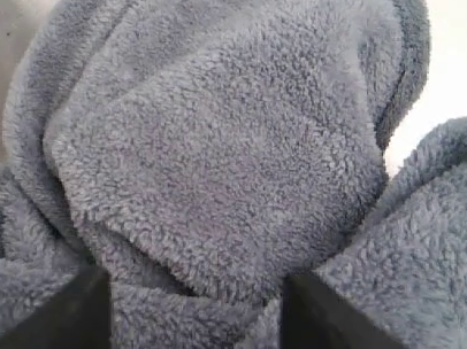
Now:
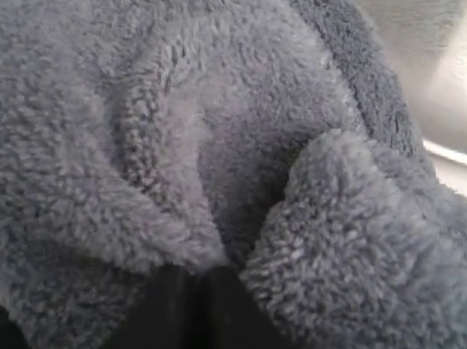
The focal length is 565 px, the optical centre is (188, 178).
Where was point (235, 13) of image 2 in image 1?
out of view
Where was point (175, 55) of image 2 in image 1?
out of view
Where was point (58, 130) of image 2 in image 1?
out of view
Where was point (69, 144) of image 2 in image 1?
out of view
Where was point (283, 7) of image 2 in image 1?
out of view
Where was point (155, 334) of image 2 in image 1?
on the gripper
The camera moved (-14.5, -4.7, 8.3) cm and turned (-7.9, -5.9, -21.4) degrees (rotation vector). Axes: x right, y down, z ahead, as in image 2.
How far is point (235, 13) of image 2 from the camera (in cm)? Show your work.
In image 1: out of view, so can't triangulate
Estimated depth ≈ 14.3 cm
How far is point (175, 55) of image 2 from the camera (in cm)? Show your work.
In image 1: out of view, so can't triangulate
Estimated depth ≈ 13.4 cm
